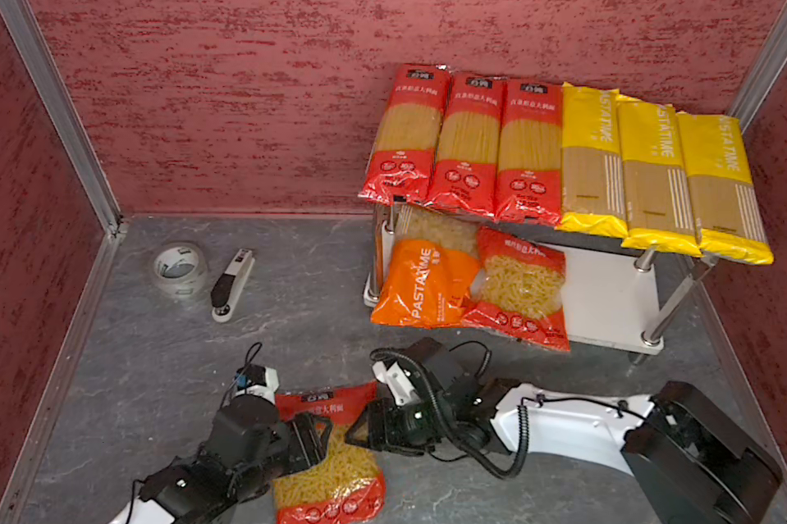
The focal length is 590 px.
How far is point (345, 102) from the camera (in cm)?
104.7
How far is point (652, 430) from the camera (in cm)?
49.7
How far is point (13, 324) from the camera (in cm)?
94.4
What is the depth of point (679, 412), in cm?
53.4
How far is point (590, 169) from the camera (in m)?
0.78
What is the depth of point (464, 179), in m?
0.76
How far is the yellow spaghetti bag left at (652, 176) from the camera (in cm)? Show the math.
Physical size: about 8.6 cm
Opposite edges: (619, 178), (686, 174)
Apparent size = sqrt((686 - 619)^2 + (178 - 174)^2) = 67 px
Distance = focal length * physical size / apparent size = 590 * 8.6 / 67 = 75.7 cm
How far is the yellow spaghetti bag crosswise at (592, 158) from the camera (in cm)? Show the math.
Physical size: about 7.7 cm
Opposite edges: (562, 157), (622, 160)
Apparent size = sqrt((622 - 562)^2 + (160 - 157)^2) = 60 px
Distance = focal length * physical size / apparent size = 590 * 7.7 / 60 = 75.7 cm
